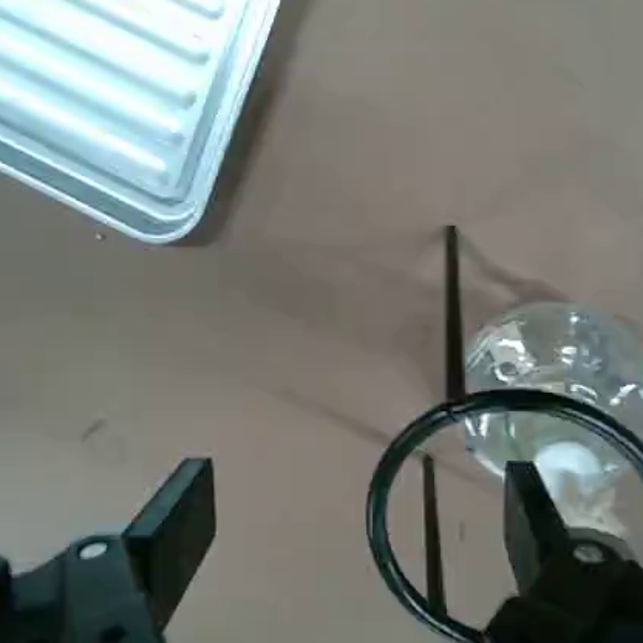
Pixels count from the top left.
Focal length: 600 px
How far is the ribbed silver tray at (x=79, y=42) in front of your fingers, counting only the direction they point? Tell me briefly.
132 millimetres or so.
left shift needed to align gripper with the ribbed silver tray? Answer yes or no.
yes
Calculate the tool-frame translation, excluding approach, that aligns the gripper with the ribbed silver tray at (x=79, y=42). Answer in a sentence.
Go 137 millimetres to the left and 145 millimetres up.
